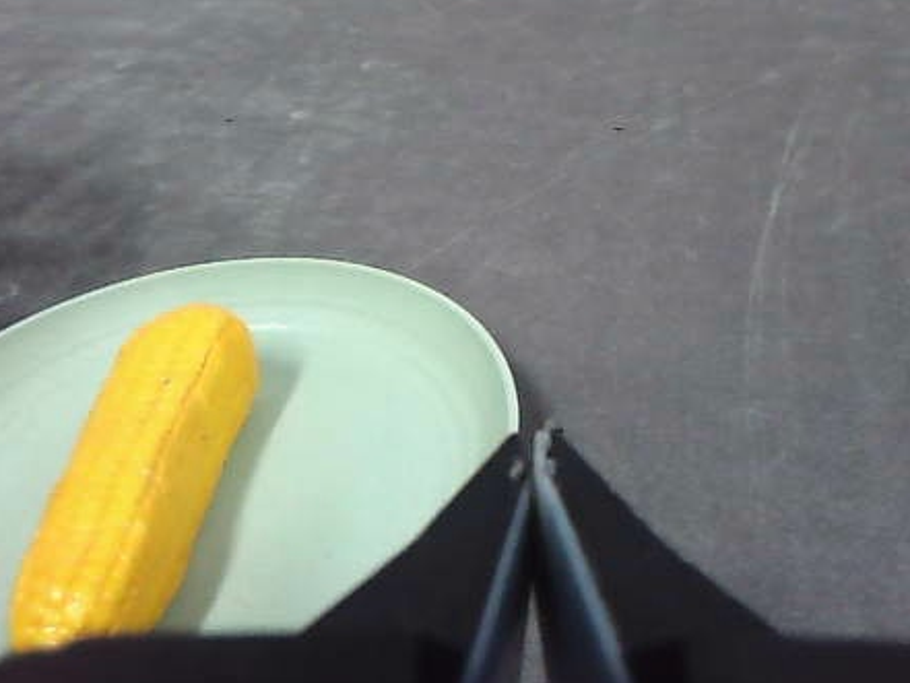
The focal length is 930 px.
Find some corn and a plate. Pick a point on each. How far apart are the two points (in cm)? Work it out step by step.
Corn: pixel (102, 568), depth ≈ 22.8 cm
Plate: pixel (386, 397), depth ≈ 32.1 cm
Gap in the image plane ≈ 6.2 cm
Depth gap = 32.1 − 22.8 = 9.3 cm
Distance = √(gap in the image plane² + depth gap²) = √(6.2² + 9.3²) = 11.2 cm
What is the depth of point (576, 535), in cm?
9.7
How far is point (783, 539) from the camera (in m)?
0.270
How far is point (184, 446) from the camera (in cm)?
26.8
